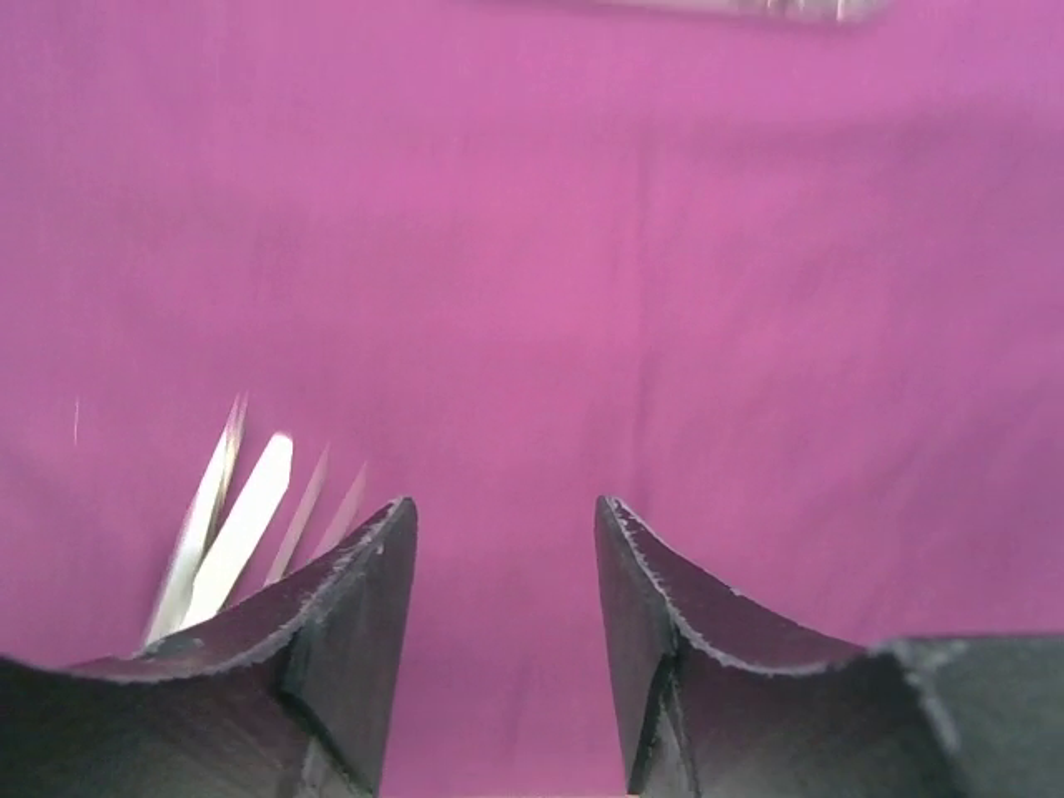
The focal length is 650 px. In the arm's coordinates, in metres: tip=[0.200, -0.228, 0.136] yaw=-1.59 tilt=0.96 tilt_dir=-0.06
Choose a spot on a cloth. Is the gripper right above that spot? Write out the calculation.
Cloth: at (501, 507)
Where the gripper would land: (499, 497)
Error right in the image ~ 0.000 m
Error up in the image ~ -0.005 m
Image right, in the arm's axes = (cos(yaw), sin(yaw)) = (cos(-1.59), sin(-1.59)) = (-0.019, -1.000)
Image up, in the arm's axes = (-sin(yaw), cos(yaw)) = (1.000, -0.019)
Move = error right * image right + error up * image up = 0.000 * (-0.019, -1.000) + (-0.005) * (1.000, -0.019) = (-0.005, 0.000) m
Goal = tip + move = (0.200, -0.228) + (-0.005, 0.000) = (0.195, -0.228) m
Length of the move = sqrt((-0.005)**2 + 0.000**2) = 0.005 m
Lined up (within 0.02 m)? 0.005 < 0.02, so yes
